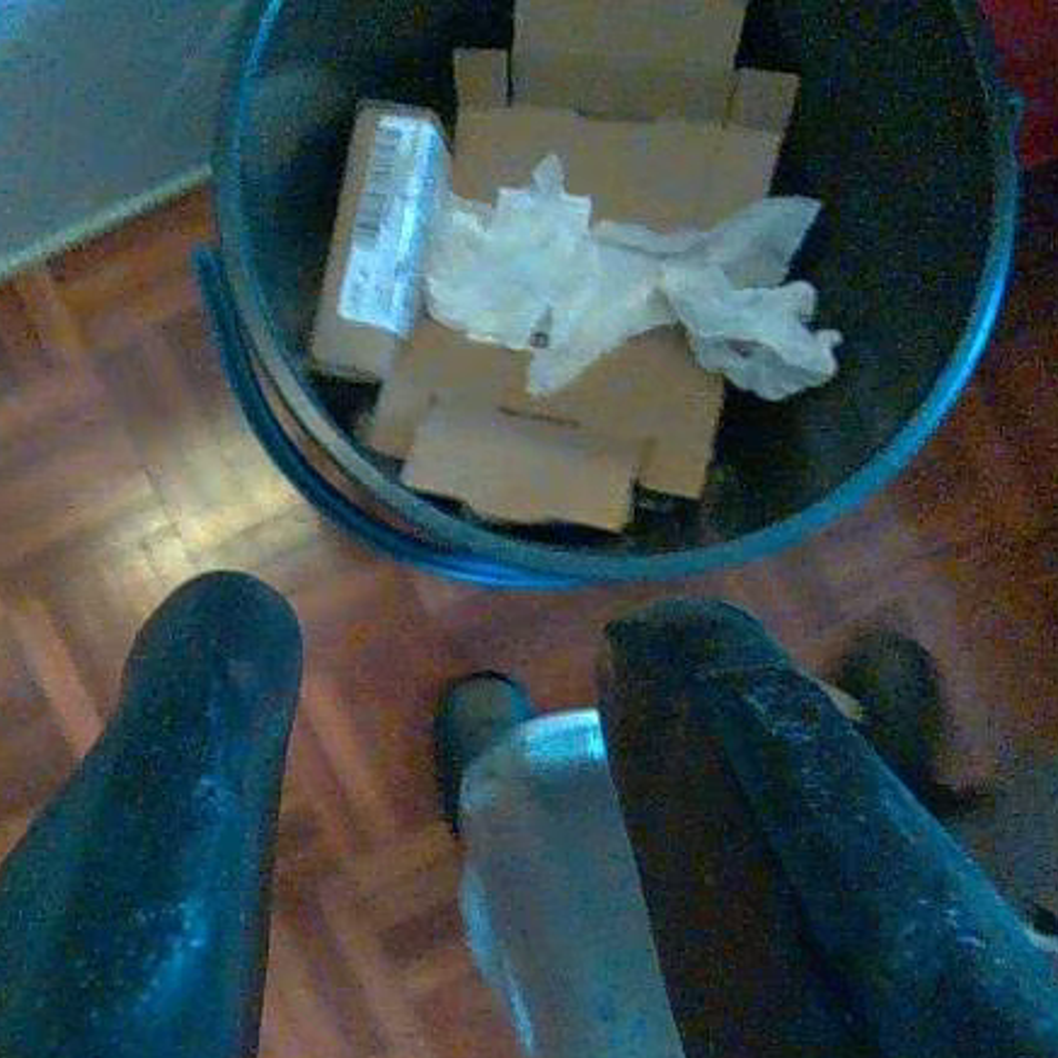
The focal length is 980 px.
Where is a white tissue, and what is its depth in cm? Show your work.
Position in the image: (524, 277)
Edge pixels: (427, 274), (783, 278)
Span in the image = sqrt((783 - 427)^2 + (278 - 274)^2) = 356 px
Physical span ≈ 17.0 cm
Depth = focal length * physical span / span in the image = 980 * 17.0 / 356 = 46.8 cm
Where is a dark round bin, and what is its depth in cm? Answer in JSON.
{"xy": [911, 325], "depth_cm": 38.8}
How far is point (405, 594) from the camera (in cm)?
65.4
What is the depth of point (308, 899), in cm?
66.3
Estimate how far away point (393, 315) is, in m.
0.468
